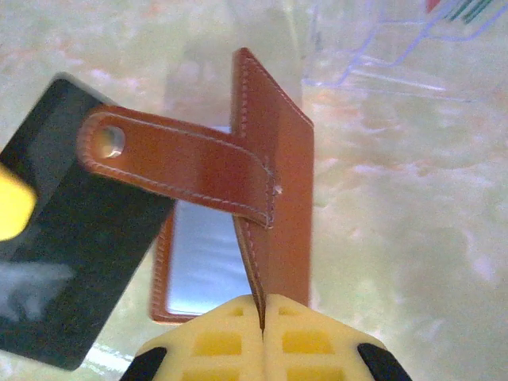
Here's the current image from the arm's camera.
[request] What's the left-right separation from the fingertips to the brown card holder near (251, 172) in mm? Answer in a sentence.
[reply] It comes to 3 mm to the left.
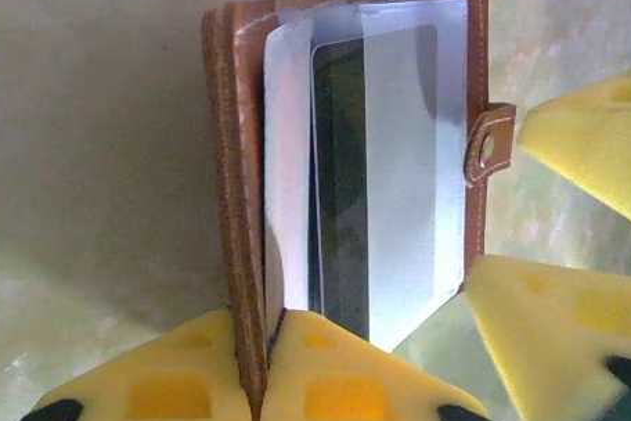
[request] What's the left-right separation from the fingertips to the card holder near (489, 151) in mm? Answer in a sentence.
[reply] It comes to 73 mm to the right.
